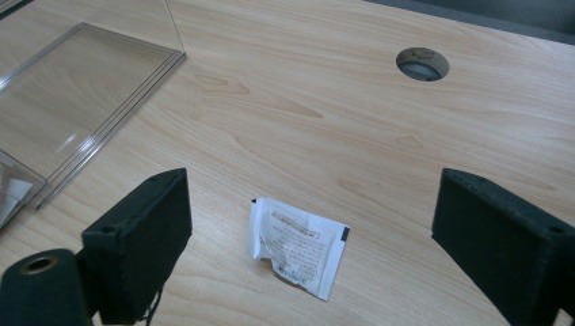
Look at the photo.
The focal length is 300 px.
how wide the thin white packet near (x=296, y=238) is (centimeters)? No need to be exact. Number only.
6

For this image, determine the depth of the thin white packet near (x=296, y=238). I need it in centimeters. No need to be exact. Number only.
19

